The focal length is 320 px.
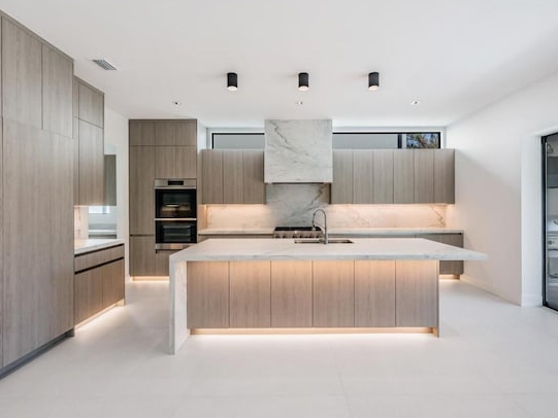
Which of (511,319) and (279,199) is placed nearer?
(511,319)

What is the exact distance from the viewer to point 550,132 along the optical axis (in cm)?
378

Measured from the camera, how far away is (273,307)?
3191 mm

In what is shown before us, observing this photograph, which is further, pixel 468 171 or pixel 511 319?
pixel 468 171

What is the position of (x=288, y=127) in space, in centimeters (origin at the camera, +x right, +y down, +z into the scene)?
(16, -135, 532)

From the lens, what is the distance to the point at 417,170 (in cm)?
569

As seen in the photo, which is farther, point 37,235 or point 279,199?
point 279,199

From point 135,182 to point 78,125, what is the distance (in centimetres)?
187

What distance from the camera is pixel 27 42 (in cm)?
281

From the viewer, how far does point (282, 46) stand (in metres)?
2.98

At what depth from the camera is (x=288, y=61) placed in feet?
10.7

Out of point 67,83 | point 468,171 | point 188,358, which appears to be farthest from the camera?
point 468,171

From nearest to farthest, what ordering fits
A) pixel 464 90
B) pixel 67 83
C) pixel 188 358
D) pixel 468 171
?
pixel 188 358 < pixel 67 83 < pixel 464 90 < pixel 468 171

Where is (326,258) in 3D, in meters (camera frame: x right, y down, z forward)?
(0.41, 0.43, 2.75)

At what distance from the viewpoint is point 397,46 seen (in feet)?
9.59

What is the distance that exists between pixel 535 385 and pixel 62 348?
12.9 ft

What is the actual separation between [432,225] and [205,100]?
4559 mm

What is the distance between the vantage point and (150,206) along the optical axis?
555 centimetres

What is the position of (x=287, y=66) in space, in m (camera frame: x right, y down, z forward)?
(0.09, -1.49, 3.38)

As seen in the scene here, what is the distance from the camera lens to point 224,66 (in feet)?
11.2

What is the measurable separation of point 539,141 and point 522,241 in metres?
1.29

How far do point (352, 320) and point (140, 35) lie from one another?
10.6 feet

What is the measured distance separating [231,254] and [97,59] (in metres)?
2.40
